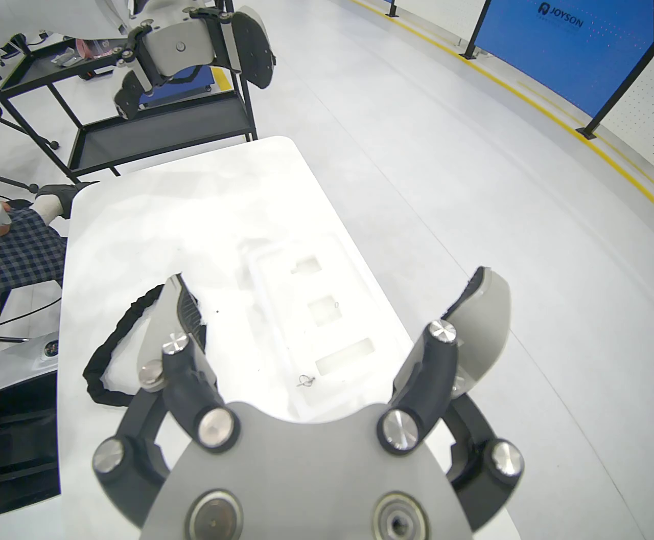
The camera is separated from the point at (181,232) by 2 feet.
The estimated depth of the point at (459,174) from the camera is 5 feet.
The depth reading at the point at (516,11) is 6 feet.
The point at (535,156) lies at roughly 5 feet from the camera.
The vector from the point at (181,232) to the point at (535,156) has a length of 7 feet.
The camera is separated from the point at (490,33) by 7 feet.
